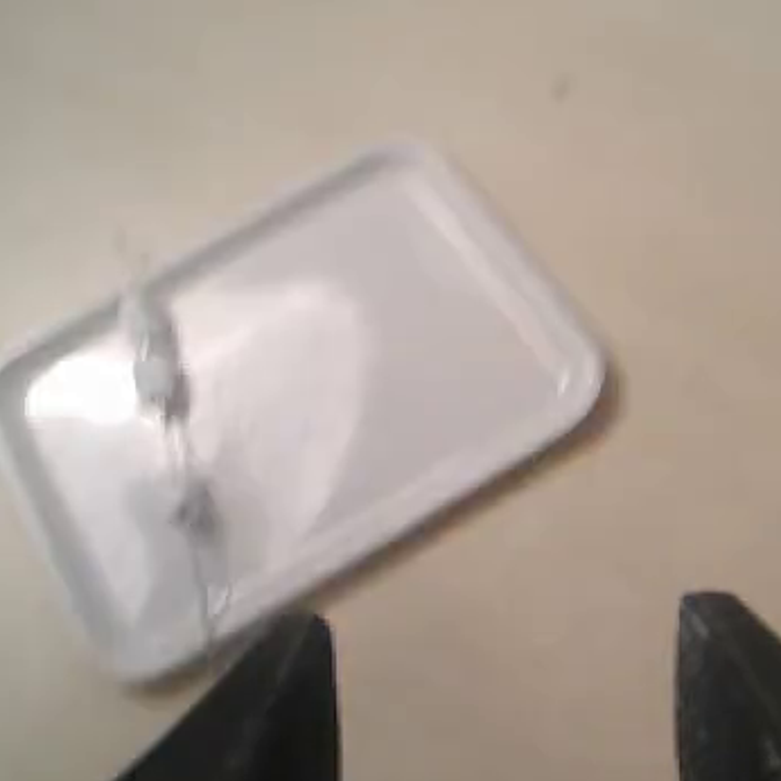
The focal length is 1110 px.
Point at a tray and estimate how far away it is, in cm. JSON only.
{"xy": [452, 341], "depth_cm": 50.7}
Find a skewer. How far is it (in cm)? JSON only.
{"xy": [206, 581], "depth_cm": 48.2}
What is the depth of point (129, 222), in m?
0.58
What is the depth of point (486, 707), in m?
0.44
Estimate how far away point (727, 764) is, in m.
0.10
